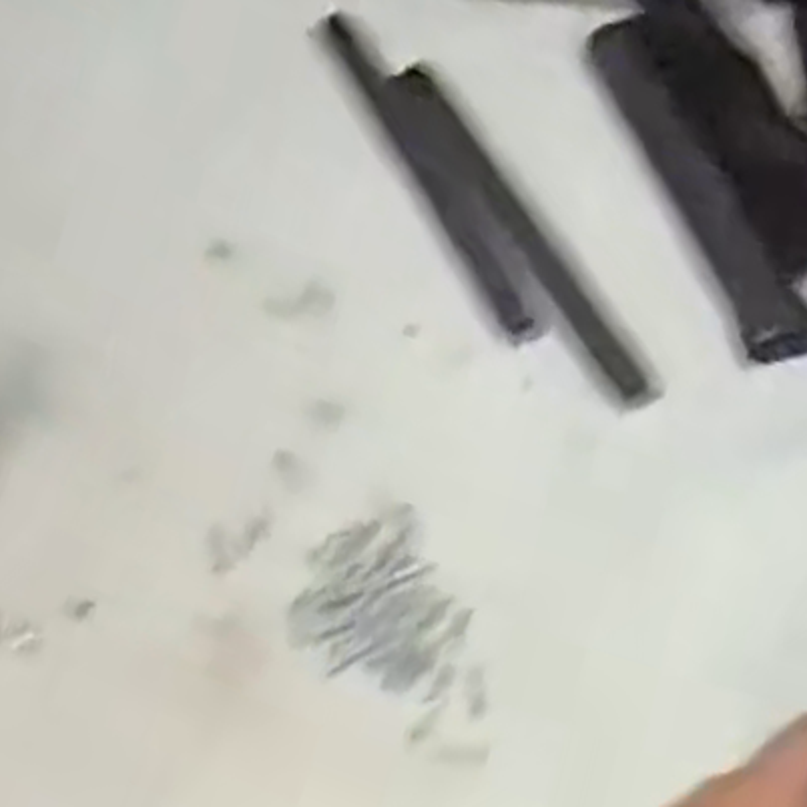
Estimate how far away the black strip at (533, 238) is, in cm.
47.1
